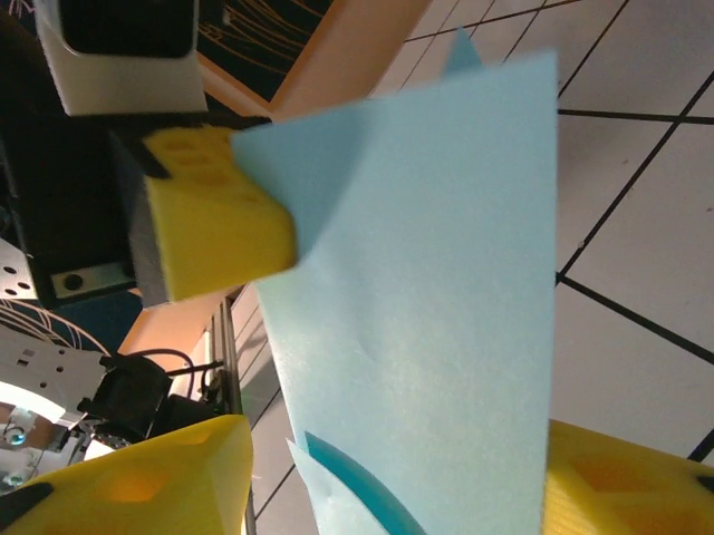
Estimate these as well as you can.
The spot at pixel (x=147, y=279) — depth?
~0.130 metres
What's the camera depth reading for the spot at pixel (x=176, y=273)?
~0.113 metres
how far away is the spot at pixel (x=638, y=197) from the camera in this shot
~0.223 metres
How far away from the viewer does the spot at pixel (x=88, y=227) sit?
~0.149 metres
